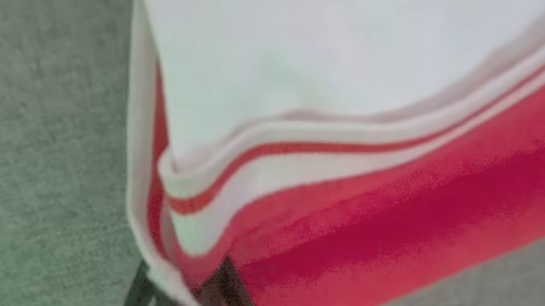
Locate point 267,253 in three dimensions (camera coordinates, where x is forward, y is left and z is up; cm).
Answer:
(12.9, 0.1, -2.5)

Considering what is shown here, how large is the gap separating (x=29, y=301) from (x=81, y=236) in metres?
0.023

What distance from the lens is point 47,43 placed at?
0.326ft

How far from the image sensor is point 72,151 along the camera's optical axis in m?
0.108

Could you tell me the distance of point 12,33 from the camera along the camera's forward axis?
3.82 inches

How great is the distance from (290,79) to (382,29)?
0.80 inches

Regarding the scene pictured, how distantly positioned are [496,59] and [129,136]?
81mm

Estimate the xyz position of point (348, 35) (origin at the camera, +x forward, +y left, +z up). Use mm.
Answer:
(108, -15, 24)

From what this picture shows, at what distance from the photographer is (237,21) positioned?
100mm

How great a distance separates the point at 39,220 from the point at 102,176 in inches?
0.72

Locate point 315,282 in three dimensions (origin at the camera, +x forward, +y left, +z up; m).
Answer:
(0.133, -0.011, -0.033)

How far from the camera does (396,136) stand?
12.4cm

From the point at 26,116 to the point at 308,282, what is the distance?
0.260 feet

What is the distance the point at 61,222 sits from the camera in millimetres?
113

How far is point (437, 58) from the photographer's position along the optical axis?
0.117 meters

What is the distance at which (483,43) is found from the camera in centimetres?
11.7

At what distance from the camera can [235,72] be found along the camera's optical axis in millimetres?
105

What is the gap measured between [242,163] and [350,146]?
0.026 meters
